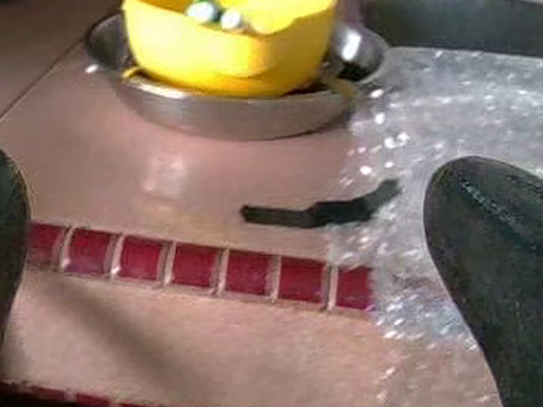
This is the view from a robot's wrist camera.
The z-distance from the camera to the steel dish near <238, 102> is 29.0 cm.
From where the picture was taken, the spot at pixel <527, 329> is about 8.4 cm away.
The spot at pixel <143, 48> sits 30.7 cm from the camera.
